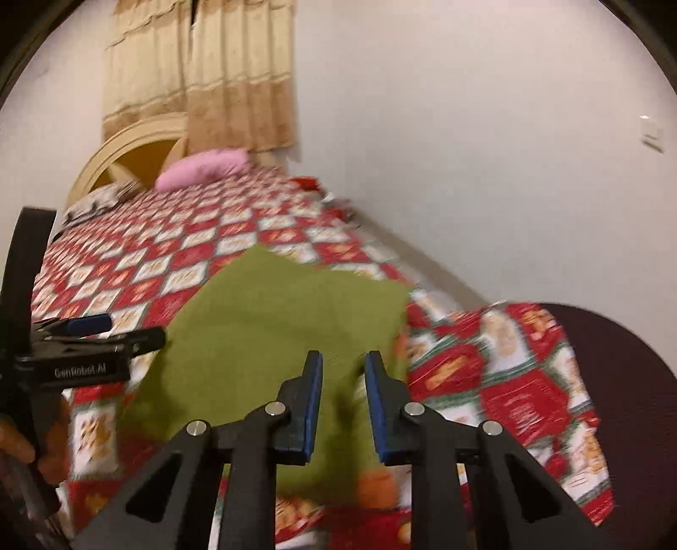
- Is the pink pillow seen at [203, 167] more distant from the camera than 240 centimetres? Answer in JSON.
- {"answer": false}
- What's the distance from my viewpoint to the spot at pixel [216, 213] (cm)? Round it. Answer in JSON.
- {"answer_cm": 70}
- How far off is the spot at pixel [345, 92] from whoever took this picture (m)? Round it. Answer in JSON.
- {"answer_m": 1.63}
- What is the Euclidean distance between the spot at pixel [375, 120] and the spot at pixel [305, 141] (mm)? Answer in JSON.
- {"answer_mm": 589}
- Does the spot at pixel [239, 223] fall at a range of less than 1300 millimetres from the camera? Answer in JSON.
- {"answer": true}
